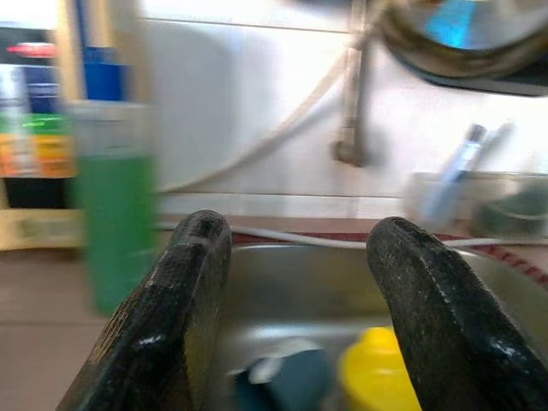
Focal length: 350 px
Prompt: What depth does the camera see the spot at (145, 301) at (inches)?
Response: Close to 2.4 in.

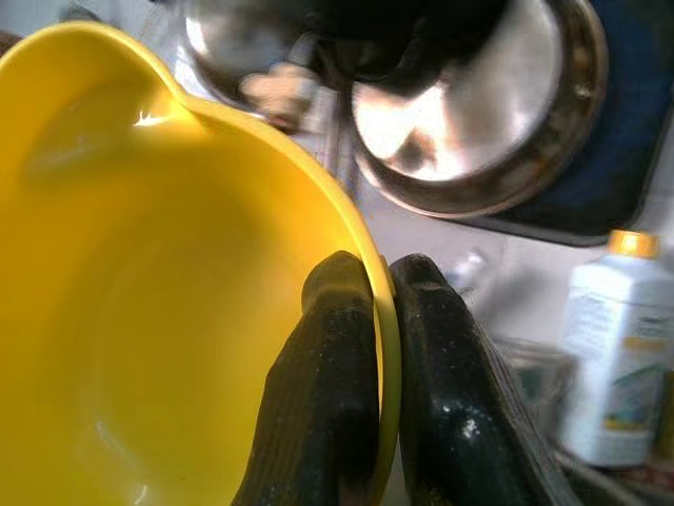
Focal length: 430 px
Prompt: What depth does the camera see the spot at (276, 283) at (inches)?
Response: Close to 5.1 in.

